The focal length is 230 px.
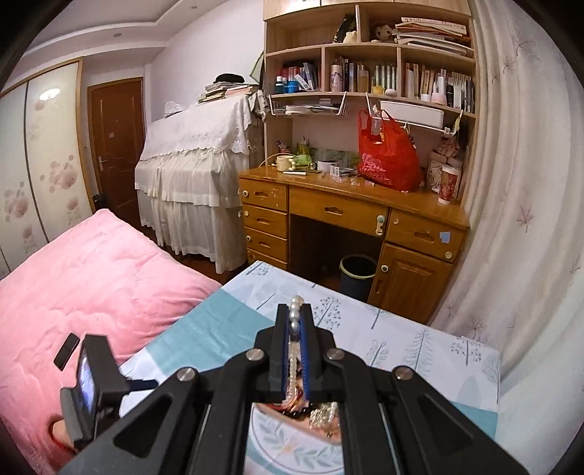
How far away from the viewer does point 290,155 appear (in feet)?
3.943

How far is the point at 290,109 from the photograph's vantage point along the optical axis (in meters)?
0.968

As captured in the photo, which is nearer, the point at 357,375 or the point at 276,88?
the point at 357,375

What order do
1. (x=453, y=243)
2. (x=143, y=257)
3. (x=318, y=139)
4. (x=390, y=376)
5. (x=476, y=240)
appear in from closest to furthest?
(x=390, y=376)
(x=476, y=240)
(x=453, y=243)
(x=143, y=257)
(x=318, y=139)

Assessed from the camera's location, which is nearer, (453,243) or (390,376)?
(390,376)

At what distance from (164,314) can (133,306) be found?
141mm

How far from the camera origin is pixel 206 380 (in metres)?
0.068

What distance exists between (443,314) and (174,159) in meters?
1.927

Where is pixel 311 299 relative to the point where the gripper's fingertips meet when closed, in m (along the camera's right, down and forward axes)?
(0.040, 0.067, 0.355)

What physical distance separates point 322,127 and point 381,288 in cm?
108.0

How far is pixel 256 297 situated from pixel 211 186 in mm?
970

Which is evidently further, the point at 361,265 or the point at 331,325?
the point at 361,265

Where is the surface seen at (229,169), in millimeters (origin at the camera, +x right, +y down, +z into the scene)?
(-387, -504, 1267)

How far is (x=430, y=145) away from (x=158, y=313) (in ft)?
4.864

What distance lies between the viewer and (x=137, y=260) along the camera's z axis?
81.5 centimetres

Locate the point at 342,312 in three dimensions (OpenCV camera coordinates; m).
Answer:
(0.104, 0.128, 0.449)

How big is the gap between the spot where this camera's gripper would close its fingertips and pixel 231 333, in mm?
324

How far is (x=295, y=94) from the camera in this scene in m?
1.013

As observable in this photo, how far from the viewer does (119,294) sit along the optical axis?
63.1cm

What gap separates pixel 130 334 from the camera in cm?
51.0

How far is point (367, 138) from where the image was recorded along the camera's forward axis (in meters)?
0.904

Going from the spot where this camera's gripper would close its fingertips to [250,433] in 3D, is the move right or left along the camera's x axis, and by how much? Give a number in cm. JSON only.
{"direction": "left", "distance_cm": 6.2}

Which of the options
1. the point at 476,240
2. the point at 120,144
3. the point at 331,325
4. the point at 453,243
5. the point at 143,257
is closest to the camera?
the point at 331,325

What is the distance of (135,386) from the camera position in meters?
0.220

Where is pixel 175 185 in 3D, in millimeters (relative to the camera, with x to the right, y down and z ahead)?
(-857, -481, 1420)

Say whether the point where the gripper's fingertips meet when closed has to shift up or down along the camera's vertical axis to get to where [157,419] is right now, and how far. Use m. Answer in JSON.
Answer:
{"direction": "down", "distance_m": 0.017}

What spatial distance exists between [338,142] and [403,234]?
81.5 cm
